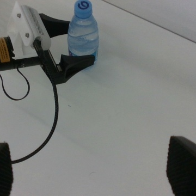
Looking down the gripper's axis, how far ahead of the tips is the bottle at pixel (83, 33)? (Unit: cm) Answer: Approx. 38.6cm.
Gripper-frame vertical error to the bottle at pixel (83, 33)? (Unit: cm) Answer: 2.9cm up.
